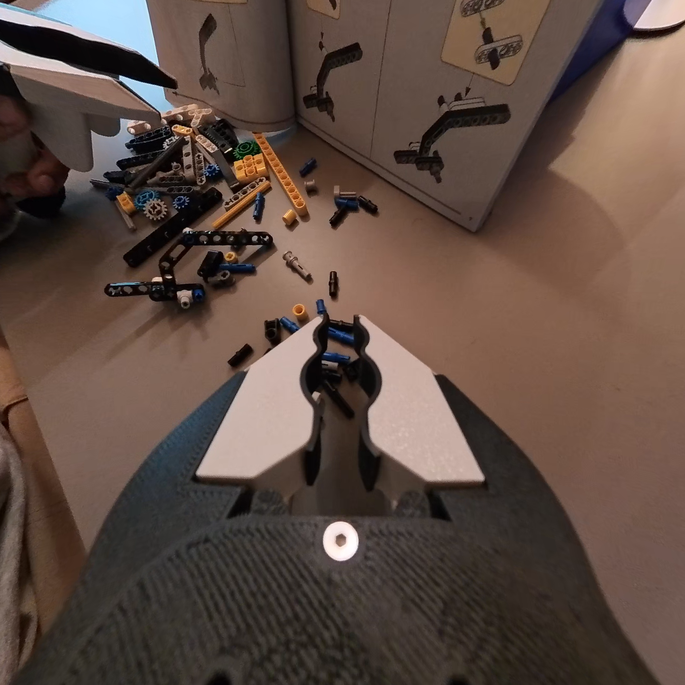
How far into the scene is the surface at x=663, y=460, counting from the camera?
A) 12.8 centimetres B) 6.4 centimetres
A)
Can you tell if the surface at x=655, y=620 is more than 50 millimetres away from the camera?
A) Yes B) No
A)
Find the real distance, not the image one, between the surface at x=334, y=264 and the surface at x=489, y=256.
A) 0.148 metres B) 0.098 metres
B)
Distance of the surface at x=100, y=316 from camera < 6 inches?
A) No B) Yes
A)
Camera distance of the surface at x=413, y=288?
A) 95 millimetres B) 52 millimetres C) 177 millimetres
C)
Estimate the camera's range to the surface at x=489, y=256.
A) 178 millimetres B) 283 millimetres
A)
